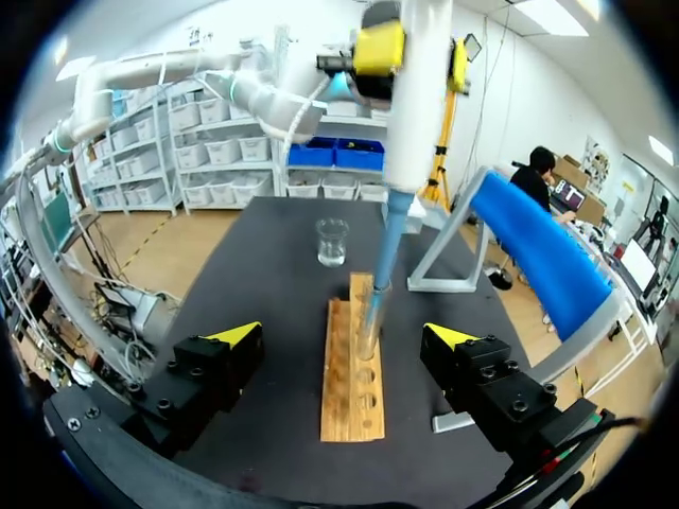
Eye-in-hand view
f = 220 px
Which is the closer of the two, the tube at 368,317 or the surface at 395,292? The tube at 368,317.
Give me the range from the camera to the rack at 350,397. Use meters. 0.197 m.
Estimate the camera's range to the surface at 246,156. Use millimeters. 1807 mm.
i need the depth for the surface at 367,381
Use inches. 8.5 in.
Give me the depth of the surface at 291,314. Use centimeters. 37.8 cm.
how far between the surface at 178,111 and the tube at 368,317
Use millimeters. 2303 mm.
